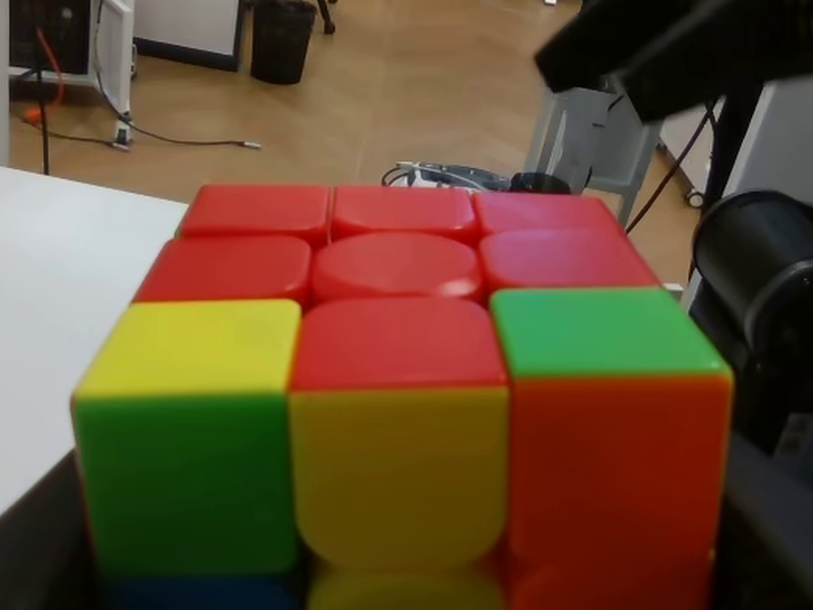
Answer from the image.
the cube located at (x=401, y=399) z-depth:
3 in.
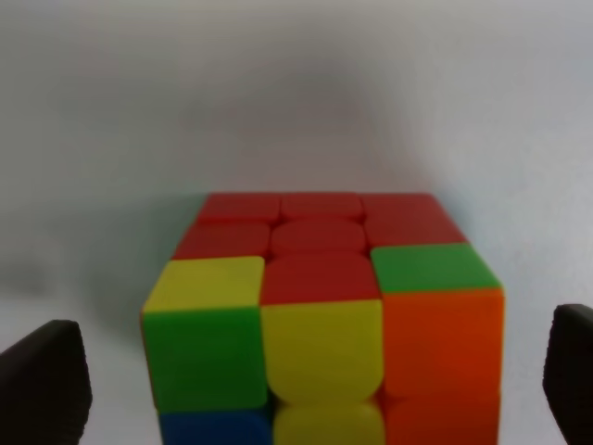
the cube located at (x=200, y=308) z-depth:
3 in.
